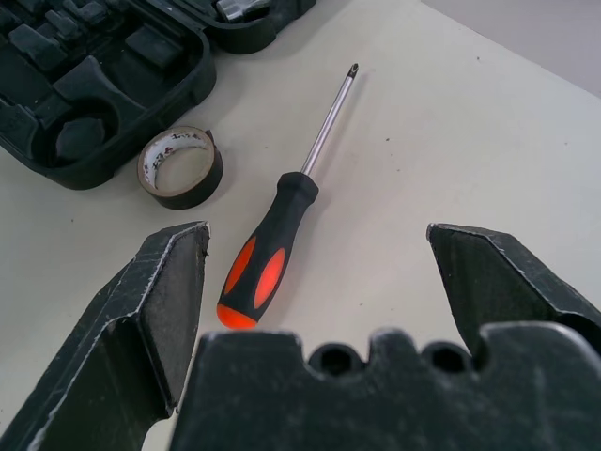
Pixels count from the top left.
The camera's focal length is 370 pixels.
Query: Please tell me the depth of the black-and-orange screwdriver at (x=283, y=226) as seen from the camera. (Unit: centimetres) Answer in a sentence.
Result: From the viewpoint of this photo, the black-and-orange screwdriver at (x=283, y=226) is 20.1 centimetres away.
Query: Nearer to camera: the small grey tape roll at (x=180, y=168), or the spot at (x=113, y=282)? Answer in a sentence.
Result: Of the two, the small grey tape roll at (x=180, y=168) and the spot at (x=113, y=282), the one nearest the camera is the spot at (x=113, y=282).
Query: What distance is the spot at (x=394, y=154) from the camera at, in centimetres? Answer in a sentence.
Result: Seen from the camera, the spot at (x=394, y=154) lies at a depth of 23.4 centimetres.
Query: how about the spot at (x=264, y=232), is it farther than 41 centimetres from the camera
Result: No.
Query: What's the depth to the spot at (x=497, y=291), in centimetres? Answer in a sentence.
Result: The spot at (x=497, y=291) appears at a camera distance of 7.3 centimetres.
